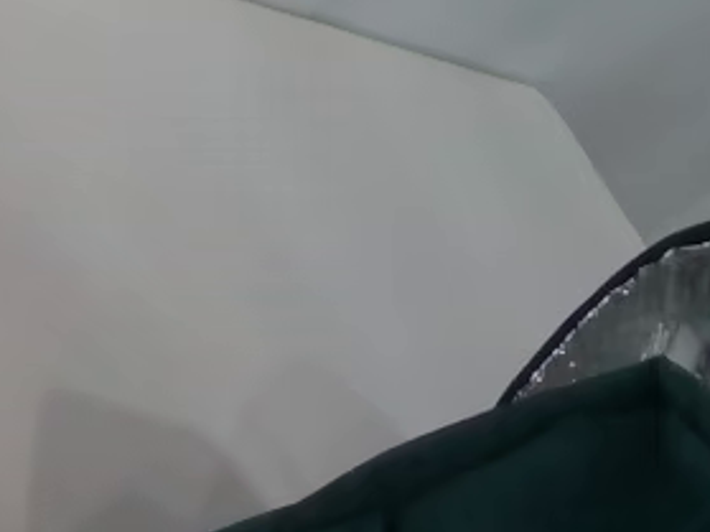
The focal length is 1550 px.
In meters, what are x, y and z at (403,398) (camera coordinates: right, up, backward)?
(0.017, -0.046, -0.540)

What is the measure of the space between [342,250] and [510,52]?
285mm

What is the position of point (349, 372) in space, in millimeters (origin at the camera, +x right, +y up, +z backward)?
(-2, -36, -520)

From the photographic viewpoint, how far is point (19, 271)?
1.357ft

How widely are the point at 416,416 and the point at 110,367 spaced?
5.82 inches

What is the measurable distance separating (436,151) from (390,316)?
0.514 feet

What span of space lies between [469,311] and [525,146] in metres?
0.208

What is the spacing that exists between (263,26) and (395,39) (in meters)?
0.118

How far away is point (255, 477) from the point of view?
441 mm

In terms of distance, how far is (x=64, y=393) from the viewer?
398mm

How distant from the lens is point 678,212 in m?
1.323

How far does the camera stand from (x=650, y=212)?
1.271 metres

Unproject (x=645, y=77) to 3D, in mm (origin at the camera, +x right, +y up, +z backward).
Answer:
(182, 119, -961)

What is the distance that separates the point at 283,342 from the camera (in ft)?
1.634

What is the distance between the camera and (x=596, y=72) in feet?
2.985

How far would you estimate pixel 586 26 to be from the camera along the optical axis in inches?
32.90

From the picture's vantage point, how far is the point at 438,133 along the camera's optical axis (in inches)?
28.49

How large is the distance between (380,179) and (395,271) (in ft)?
0.183
